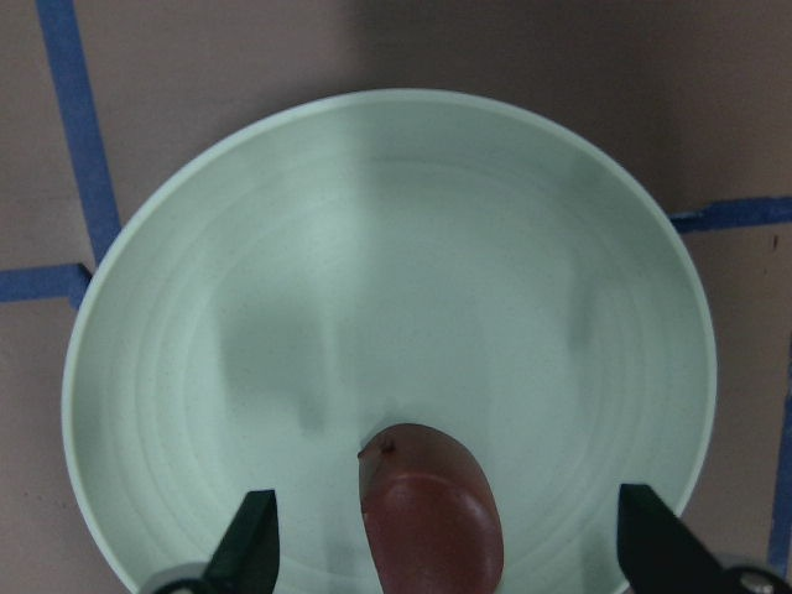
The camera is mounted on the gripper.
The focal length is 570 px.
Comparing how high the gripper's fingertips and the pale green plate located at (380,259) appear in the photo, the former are lower.
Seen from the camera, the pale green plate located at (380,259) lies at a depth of 18.3 centimeters.
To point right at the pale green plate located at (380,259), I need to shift 1.9 centimeters left and 6.7 centimeters up.
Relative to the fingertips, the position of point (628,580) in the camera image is lower.
